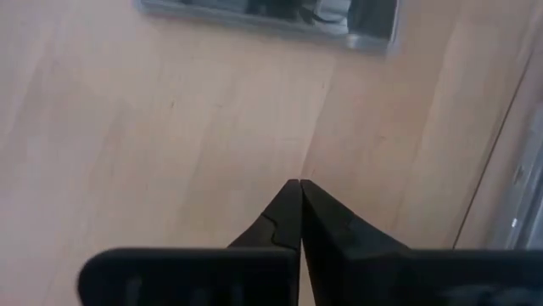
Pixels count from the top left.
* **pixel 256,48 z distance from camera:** 11.9 centimetres
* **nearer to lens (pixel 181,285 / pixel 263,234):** pixel 181,285
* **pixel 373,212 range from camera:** 11.1 centimetres
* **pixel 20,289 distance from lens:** 11.9 centimetres
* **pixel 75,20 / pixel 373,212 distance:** 15.8 centimetres
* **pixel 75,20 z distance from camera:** 12.7 centimetres
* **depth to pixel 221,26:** 12.3 centimetres
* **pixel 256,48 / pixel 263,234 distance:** 8.5 centimetres
